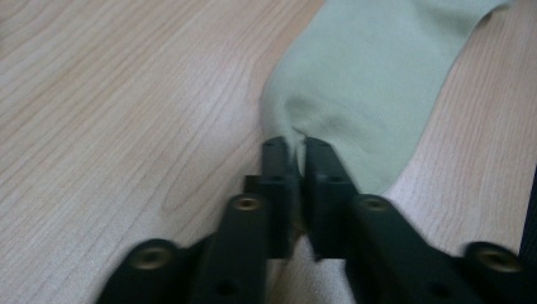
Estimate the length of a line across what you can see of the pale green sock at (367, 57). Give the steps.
Real size ≈ 7.4 cm
Edges: (311, 21), (434, 99)
Size in pixels = √((434 − 311)² + (99 − 21)²) = 146 px
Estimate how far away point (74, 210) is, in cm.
10.3
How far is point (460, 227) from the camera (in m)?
0.110
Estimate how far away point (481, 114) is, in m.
0.133
